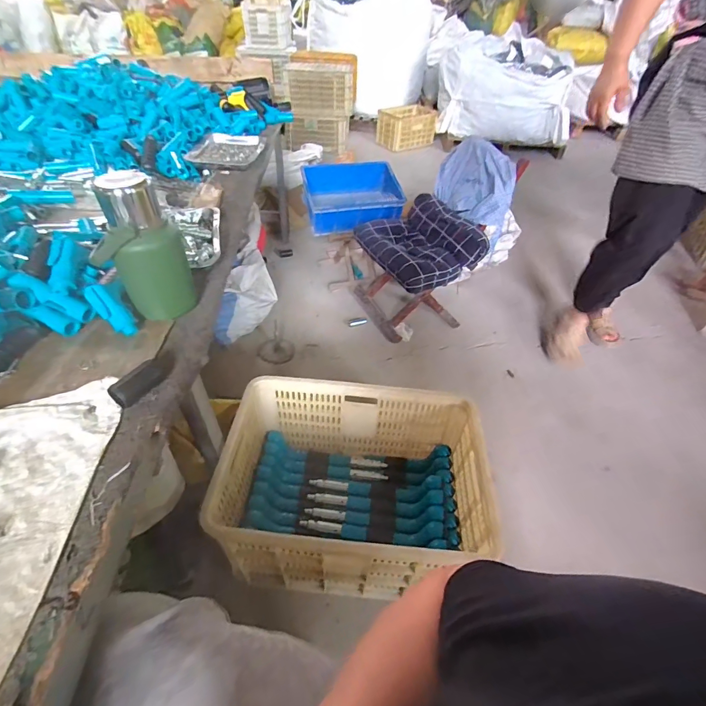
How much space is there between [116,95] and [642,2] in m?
1.463

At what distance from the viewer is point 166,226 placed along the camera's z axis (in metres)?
0.537

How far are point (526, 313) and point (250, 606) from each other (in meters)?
1.521

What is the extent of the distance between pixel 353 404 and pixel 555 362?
89.2cm

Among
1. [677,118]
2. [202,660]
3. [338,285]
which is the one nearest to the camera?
[202,660]

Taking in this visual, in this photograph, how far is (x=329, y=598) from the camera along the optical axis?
0.845 m

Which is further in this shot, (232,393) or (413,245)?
(413,245)

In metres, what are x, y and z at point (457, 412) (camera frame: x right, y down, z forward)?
(0.251, 0.142, 0.914)

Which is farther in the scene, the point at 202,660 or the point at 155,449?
the point at 155,449

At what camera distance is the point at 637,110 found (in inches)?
39.71

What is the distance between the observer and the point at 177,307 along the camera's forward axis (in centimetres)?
61.1

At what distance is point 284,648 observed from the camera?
0.426m

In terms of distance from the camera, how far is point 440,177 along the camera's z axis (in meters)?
1.435

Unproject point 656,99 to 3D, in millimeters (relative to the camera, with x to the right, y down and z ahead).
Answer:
(757, -631, 946)

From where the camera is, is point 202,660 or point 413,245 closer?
point 202,660

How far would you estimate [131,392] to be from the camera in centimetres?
47.3

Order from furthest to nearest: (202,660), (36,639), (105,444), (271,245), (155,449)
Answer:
(271,245) → (155,449) → (105,444) → (202,660) → (36,639)

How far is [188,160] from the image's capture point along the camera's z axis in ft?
3.394

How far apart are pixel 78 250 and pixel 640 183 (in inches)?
51.81

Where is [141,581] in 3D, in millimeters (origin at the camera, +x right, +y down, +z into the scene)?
(-417, 452, 749)

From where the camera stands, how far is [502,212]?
50.85 inches

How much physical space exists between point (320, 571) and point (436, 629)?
472mm

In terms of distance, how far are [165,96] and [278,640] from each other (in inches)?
58.81
